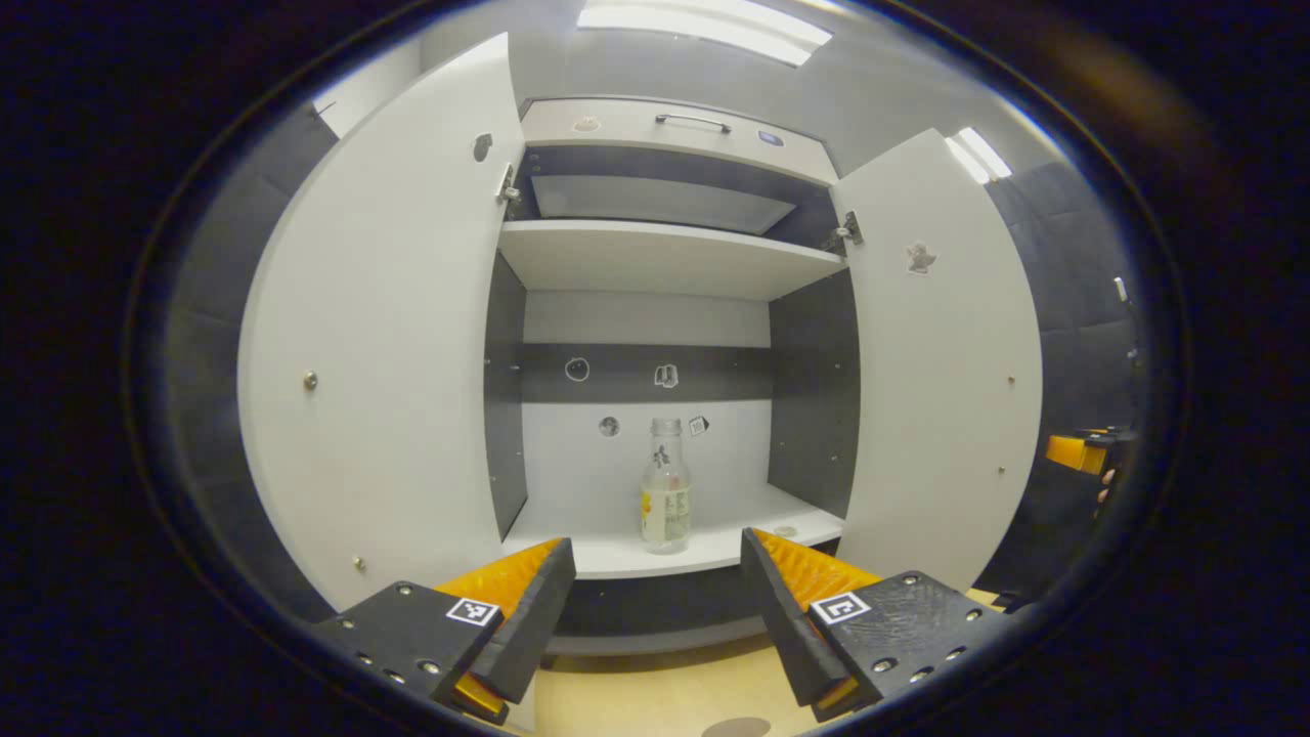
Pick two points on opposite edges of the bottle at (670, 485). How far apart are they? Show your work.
True span ~ 6.1 cm
Opposite edges: (640, 486), (689, 485)
Apparent span = sqrt((689 - 640)**2 + (486 - 485)**2) = 49 px
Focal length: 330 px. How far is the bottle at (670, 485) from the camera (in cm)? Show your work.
Depth = focal length * true span / apparent span = 330 * 6.1 / 49 = 41.1 cm
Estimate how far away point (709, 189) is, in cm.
47.1
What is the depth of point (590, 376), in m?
0.603
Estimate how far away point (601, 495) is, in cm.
59.6
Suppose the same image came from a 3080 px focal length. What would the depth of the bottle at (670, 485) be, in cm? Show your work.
Depth = focal length * true span / apparent span = 3080 * 6.1 / 49 = 383.4 cm
